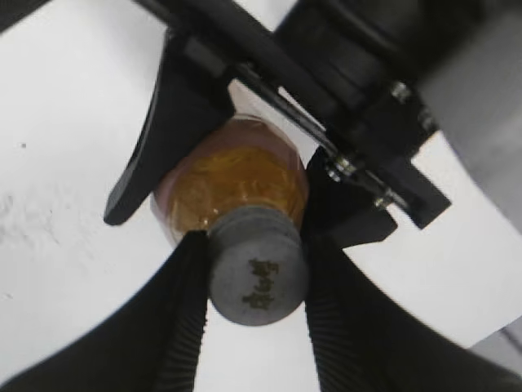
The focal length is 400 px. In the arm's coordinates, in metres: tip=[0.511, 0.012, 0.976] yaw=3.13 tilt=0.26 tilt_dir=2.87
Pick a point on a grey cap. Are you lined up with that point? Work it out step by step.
Grey cap: at (258, 277)
Spot straight below the gripper: (259, 264)
Error right in the image ≈ -0.004 m
Error up in the image ≈ 0.009 m, ignoring height (the point only appears below the landing spot because of the viewpoint)
Image right, in the arm's axes = (cos(yaw), sin(yaw)) = (cos(3.13), sin(3.13)) = (-1.000, 0.012)
Image up, in the arm's axes = (-sin(yaw), cos(yaw)) = (-0.012, -1.000)
Move = error right × image right + error up × image up = -0.004 × (-1.000, 0.012) + 0.009 × (-0.012, -1.000) = (0.004, -0.009) m
New position = tip + move = (0.511, 0.012) + (0.004, -0.009) = (0.515, 0.003) m
Length of the move = √(0.004² + (-0.009)²) = 0.010 m
Lined up (within 0.02 m)? 0.010 < 0.02, so yes
